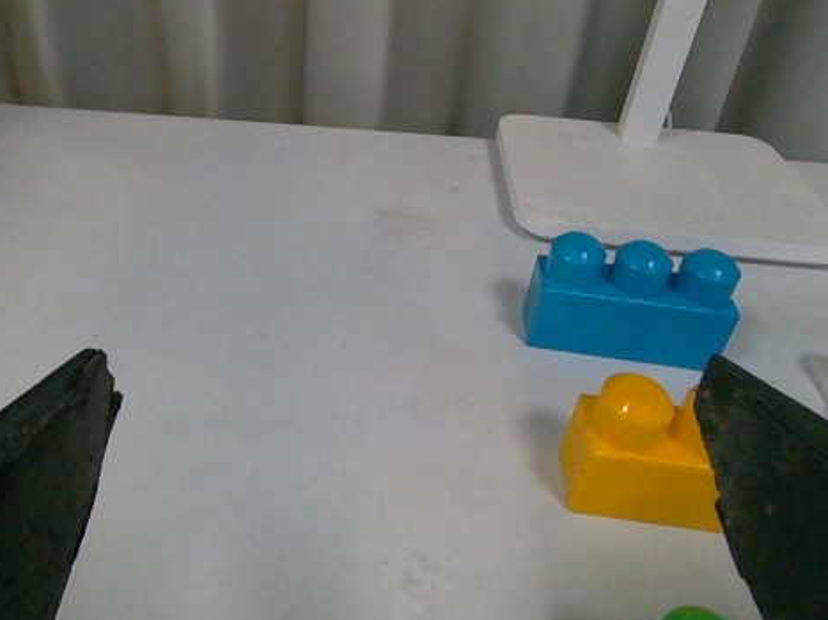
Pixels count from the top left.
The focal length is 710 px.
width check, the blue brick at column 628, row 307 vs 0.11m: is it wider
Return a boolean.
False
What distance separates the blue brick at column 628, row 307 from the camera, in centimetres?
34.4cm, roughly.
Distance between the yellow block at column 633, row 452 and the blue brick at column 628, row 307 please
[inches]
It's about 3.9in.
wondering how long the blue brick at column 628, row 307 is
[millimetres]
98mm, roughly.
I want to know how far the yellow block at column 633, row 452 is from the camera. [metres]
Roughly 0.264m.
